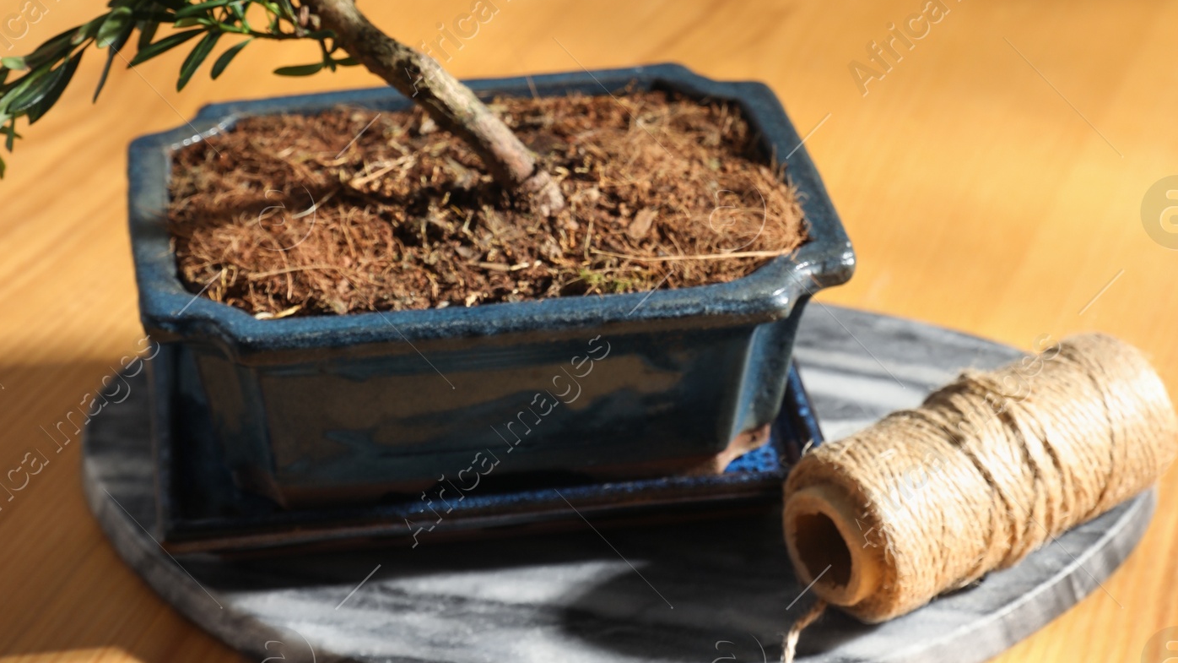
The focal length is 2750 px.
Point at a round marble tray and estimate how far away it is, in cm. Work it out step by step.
Pixel: (610, 588)
Edge pixels: (181, 612), (1136, 540)
Size in pixels = sqrt((1136 - 181)^2 + (612 - 540)^2) = 958 px
Actual size ≈ 26.3 cm
Distance = focal length * actual size / size in pixels = 2750 * 26.3 / 958 = 75.5 cm
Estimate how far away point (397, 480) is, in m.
0.773
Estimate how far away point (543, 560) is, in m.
0.775
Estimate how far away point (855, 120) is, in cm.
99.8
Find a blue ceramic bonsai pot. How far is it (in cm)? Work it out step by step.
Pixel: (486, 350)
Edge pixels: (170, 363), (851, 272)
Size in pixels = sqrt((851 - 170)^2 + (363 - 272)^2) = 687 px
Actual size ≈ 18.9 cm
Distance = focal length * actual size / size in pixels = 2750 * 18.9 / 687 = 75.7 cm
